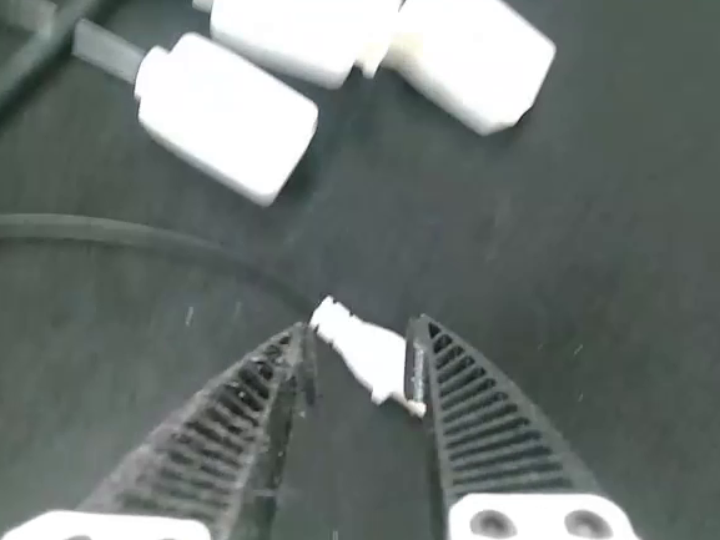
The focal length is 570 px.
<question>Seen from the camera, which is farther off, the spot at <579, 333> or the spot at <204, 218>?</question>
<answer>spot at <579, 333></answer>
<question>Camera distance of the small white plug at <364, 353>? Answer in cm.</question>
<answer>19.9</answer>
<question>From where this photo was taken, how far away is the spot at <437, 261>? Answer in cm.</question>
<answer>20.7</answer>
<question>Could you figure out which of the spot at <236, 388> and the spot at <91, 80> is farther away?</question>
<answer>spot at <91, 80></answer>
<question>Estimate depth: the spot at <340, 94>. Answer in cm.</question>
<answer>19.8</answer>
